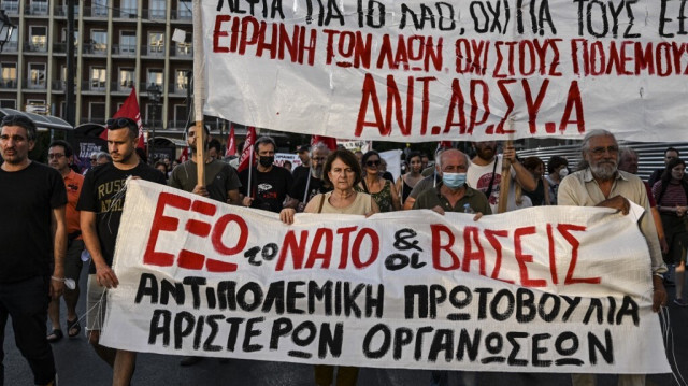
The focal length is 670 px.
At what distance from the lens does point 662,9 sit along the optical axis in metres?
4.25

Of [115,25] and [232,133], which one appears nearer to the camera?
[232,133]

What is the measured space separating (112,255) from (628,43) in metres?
3.49

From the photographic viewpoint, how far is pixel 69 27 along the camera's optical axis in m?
12.8

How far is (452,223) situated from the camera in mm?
3959

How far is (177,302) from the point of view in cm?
374

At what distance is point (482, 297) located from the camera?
369 cm

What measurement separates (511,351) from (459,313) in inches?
13.3

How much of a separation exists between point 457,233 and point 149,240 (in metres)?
1.78

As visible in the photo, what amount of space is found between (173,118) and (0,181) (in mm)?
54583

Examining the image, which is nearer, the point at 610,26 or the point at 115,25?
the point at 610,26

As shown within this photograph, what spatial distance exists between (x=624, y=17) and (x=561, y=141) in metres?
20.8

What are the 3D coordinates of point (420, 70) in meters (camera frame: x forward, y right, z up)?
(4.25, 0.49, 0.78)

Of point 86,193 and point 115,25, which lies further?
point 115,25

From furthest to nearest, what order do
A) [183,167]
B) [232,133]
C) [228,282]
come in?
1. [232,133]
2. [183,167]
3. [228,282]

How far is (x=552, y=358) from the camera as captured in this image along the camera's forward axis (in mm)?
3613

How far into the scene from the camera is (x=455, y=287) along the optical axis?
12.2 feet

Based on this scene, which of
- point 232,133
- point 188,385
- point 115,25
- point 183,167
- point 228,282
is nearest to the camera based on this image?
point 228,282

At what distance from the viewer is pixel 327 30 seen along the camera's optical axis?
426 cm

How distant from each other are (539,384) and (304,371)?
5.79ft

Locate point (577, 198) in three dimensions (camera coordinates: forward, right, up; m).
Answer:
(3.96, 1.38, -0.03)

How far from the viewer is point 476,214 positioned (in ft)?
13.0

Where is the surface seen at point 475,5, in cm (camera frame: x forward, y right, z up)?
(427, 84, 120)
